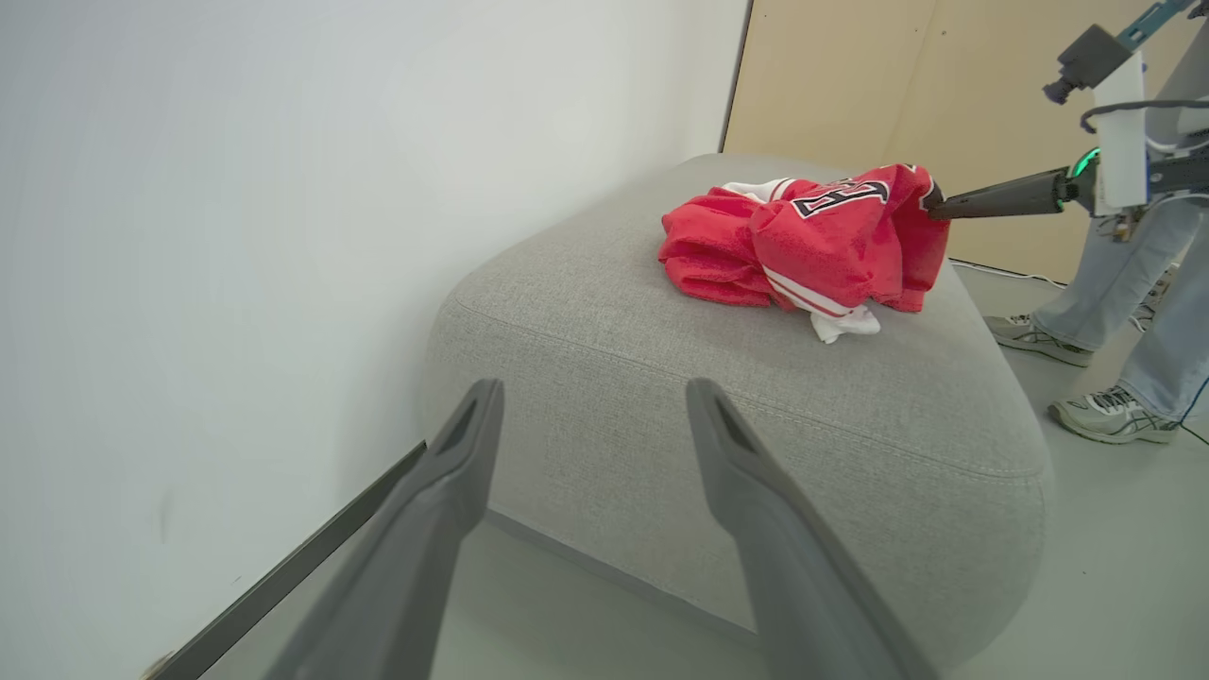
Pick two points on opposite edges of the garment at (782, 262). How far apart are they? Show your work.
True span: about 22.6 cm
Opposite edges: (668, 275), (945, 244)
Apparent span = sqrt((945 - 668)^2 + (275 - 244)^2) = 279 px
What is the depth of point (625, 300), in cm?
39.6
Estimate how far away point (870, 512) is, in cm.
30.7
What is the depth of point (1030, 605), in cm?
54.0
